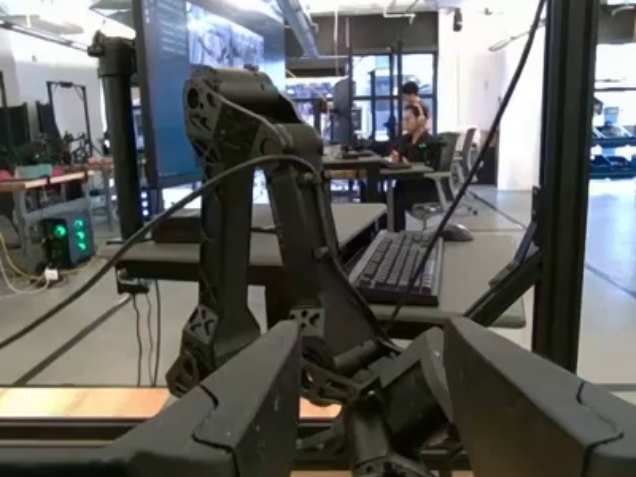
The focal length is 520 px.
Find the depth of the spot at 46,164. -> 474.8 centimeters
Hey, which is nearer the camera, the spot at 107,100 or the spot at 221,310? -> the spot at 221,310
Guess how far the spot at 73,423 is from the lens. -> 61.9 centimeters
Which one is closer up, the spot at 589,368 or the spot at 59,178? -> the spot at 589,368
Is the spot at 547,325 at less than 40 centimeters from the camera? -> no
